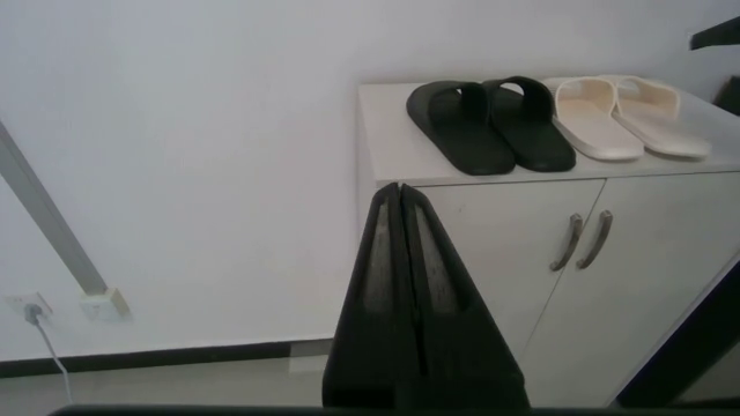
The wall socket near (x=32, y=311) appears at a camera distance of 0.750m.
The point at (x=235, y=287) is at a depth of 0.772m.
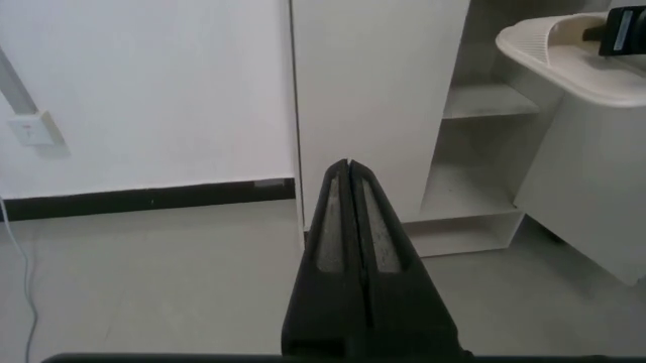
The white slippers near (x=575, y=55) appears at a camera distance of 0.328m.
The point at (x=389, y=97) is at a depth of 0.469m.
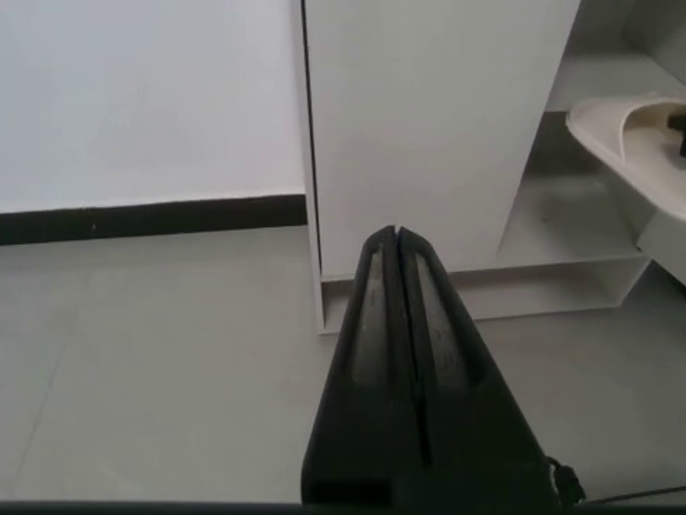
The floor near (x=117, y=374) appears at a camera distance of 0.636m.
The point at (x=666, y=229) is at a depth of 0.563m.
